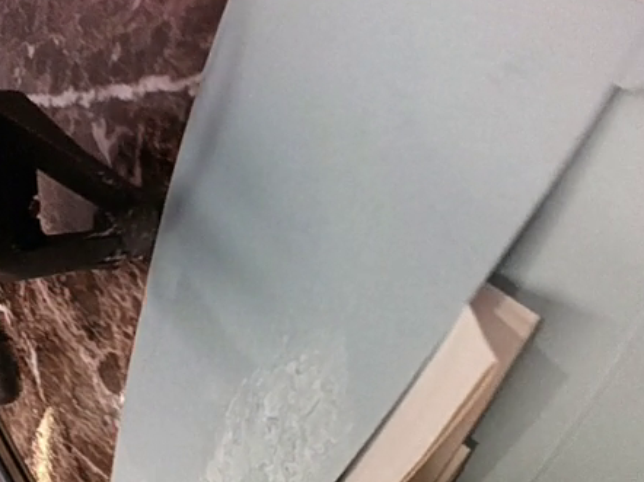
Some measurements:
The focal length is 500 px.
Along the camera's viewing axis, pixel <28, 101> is 5.5 inches out.
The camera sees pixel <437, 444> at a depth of 3.0 inches.
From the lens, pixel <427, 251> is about 3.2 inches away.
